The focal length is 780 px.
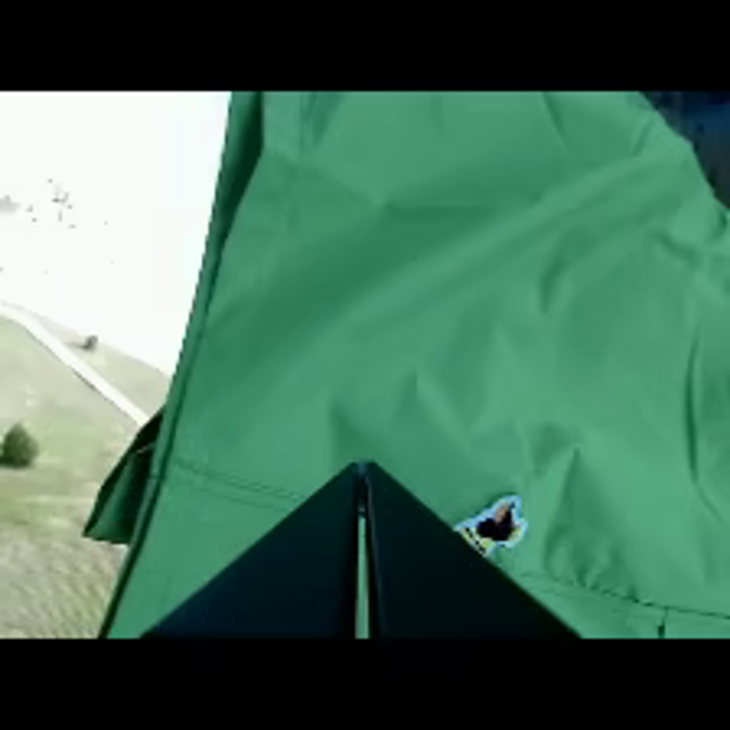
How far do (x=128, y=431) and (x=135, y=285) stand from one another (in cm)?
5.8

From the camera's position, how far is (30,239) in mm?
293

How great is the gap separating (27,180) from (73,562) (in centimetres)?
14.4

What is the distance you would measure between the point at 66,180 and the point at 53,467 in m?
0.11

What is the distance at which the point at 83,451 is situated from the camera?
298 mm

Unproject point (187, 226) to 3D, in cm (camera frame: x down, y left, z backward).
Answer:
(-6.2, 6.3, -32.1)

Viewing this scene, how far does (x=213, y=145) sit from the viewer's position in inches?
12.95

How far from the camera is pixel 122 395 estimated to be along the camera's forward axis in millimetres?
306

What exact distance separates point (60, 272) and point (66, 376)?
0.130 feet

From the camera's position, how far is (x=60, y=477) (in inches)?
11.57

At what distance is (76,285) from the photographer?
11.81 inches

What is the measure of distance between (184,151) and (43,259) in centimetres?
7.2

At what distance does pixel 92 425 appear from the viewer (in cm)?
30.0

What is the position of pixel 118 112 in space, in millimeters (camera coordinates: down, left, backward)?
(-104, 87, -308)

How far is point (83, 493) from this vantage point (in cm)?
29.8

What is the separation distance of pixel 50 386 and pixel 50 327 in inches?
0.87

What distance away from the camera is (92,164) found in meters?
0.30

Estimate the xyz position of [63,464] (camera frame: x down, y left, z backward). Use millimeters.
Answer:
(33, 104, -295)
